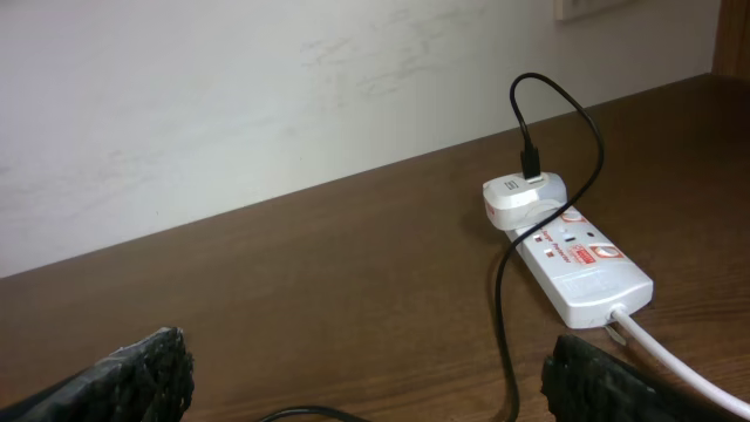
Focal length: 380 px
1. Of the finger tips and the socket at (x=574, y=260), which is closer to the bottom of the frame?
the finger tips
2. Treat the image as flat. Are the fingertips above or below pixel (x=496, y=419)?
above
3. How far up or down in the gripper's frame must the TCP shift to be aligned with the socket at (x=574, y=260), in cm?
8.9 centimetres down
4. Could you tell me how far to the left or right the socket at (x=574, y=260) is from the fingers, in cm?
15.8 centimetres to the right
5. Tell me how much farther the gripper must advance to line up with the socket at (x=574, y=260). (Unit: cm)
18.4 centimetres
